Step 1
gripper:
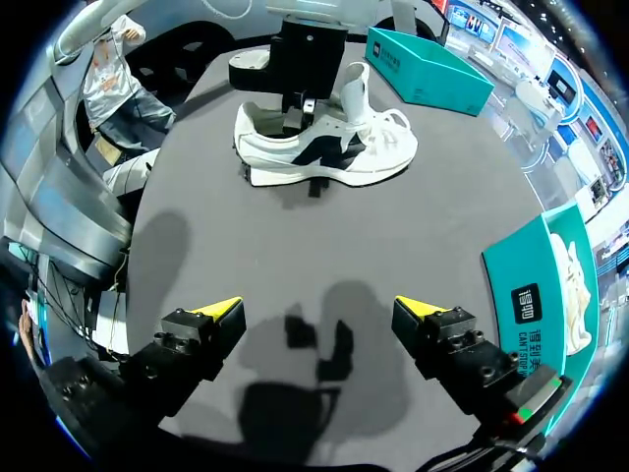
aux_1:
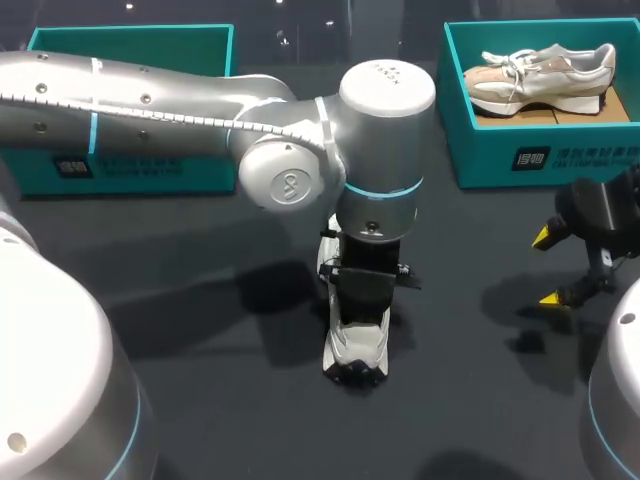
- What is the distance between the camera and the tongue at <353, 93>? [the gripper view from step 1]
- 206mm
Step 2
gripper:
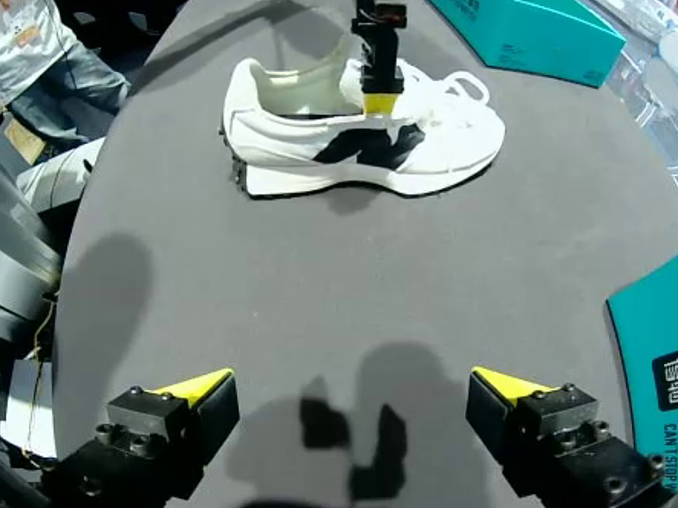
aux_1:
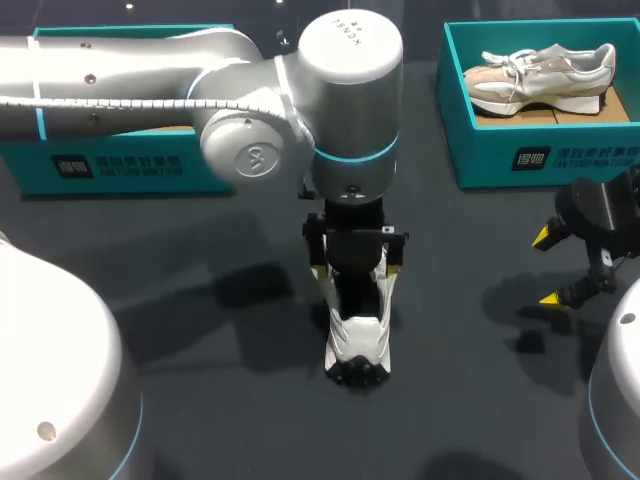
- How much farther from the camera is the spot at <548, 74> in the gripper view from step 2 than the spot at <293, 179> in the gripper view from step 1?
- 127mm
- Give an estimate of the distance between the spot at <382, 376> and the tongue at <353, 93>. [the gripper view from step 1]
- 345mm
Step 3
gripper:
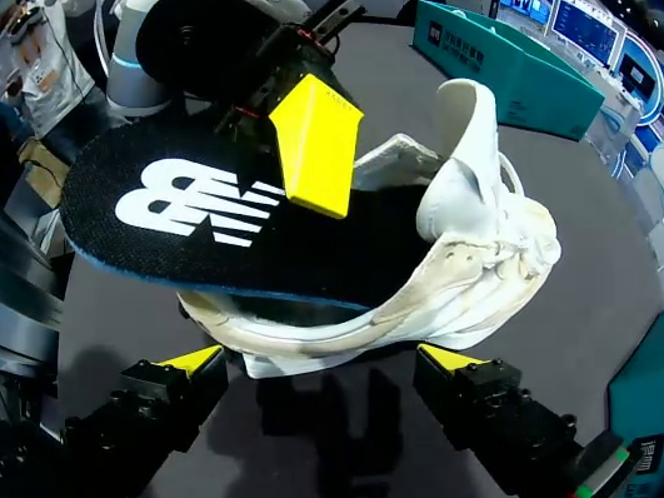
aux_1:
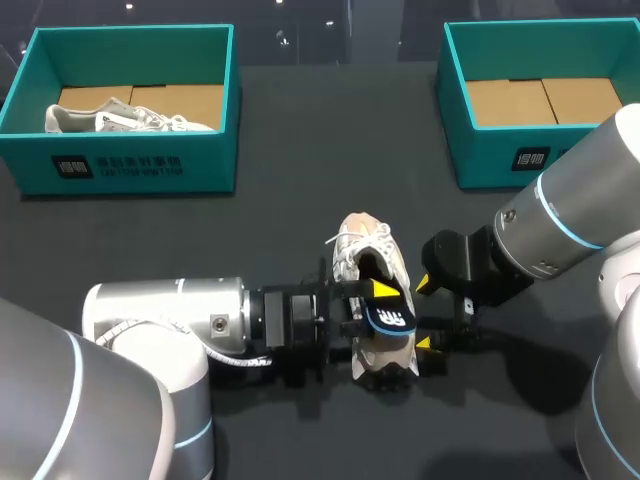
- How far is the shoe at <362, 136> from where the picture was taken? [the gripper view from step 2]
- 265mm
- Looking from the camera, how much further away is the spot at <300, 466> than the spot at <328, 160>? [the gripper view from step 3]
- 57mm
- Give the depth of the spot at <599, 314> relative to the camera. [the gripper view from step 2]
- 254mm
